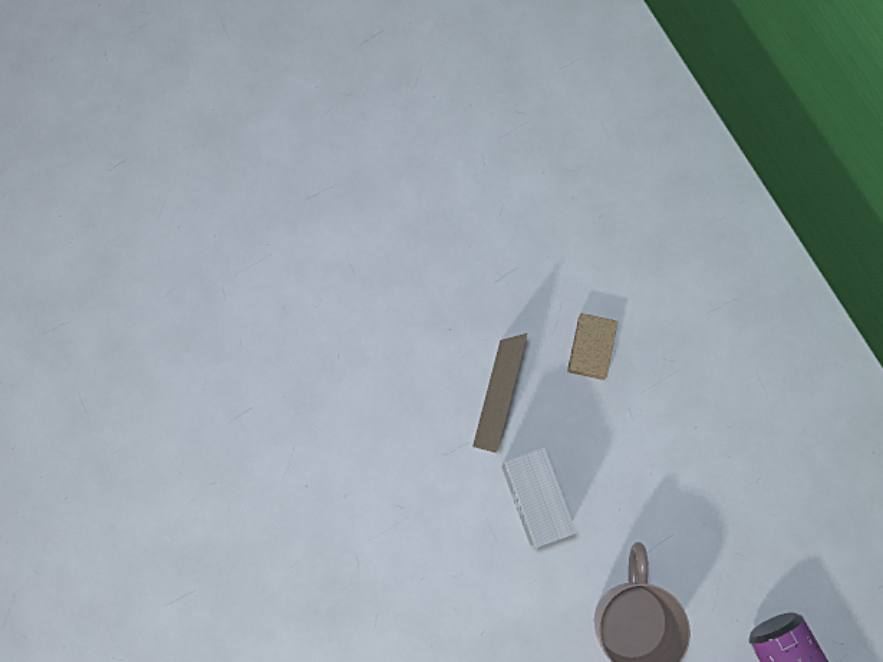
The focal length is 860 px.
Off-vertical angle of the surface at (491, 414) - 20 degrees
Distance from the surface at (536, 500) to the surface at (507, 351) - 15.2 centimetres
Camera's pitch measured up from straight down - 12 degrees
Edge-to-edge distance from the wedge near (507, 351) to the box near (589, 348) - 4.8 centimetres
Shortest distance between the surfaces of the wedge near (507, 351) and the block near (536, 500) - 1.4 centimetres
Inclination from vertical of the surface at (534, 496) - 90 degrees
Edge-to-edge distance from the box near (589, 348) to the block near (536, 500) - 8.6 centimetres
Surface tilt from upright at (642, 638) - 90 degrees
